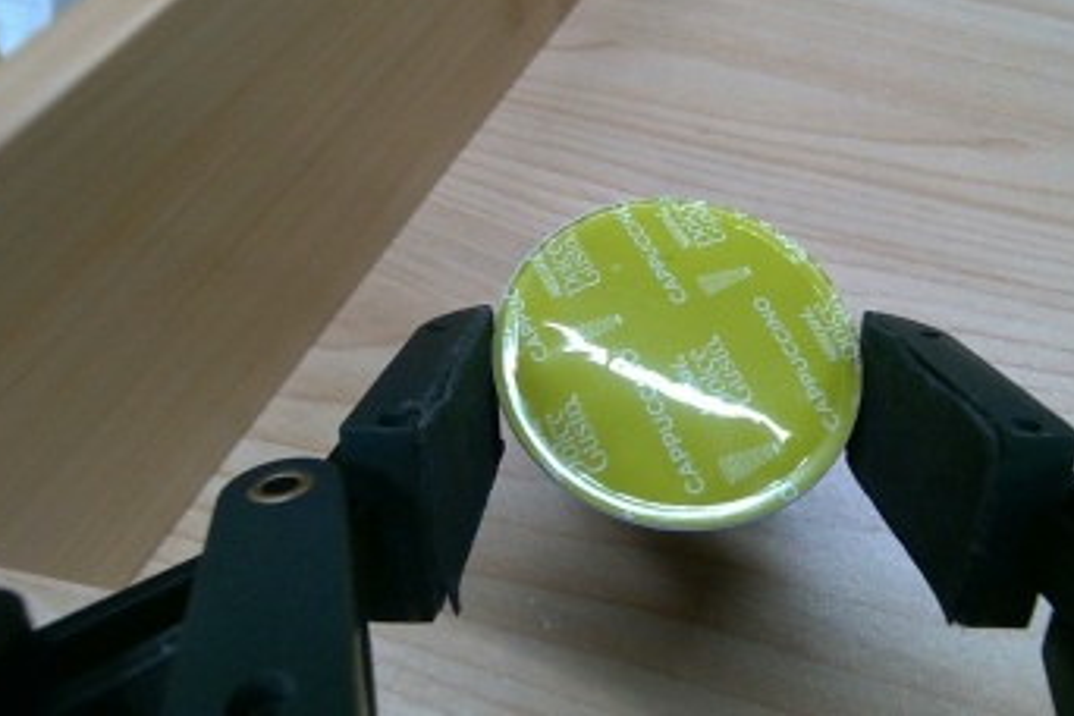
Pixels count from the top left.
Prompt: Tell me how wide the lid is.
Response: 45 mm

